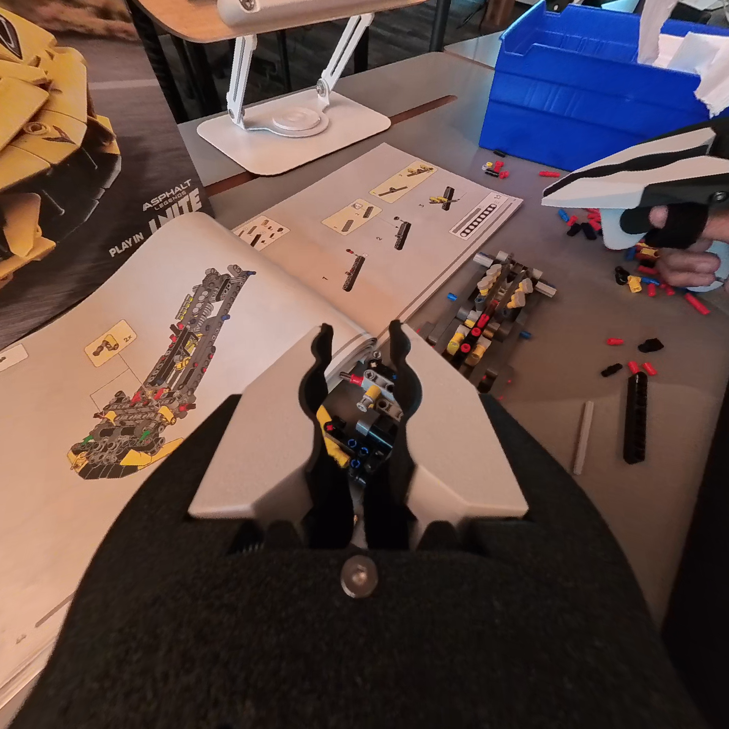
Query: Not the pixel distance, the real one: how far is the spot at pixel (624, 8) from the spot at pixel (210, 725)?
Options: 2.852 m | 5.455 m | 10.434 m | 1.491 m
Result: 1.491 m
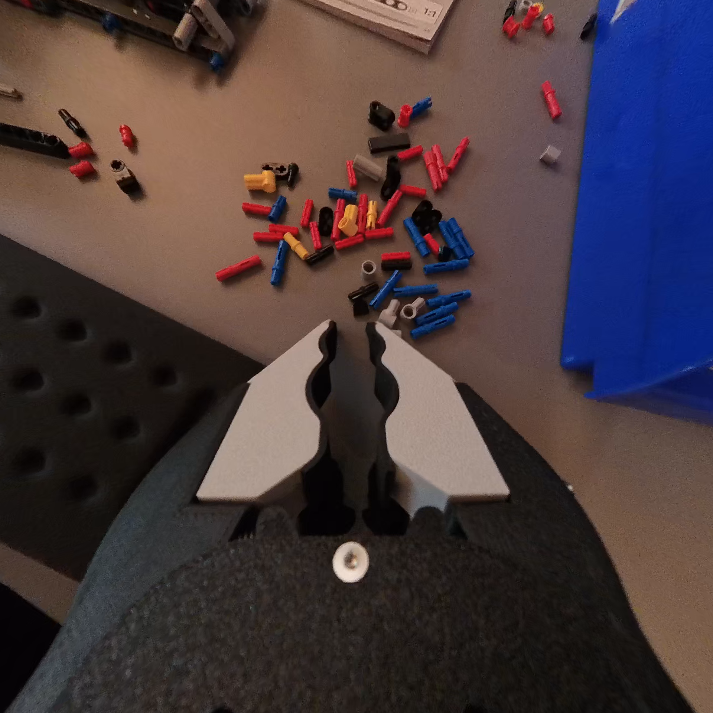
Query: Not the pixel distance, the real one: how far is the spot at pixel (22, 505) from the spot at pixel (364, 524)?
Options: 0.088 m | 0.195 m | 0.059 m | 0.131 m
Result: 0.131 m
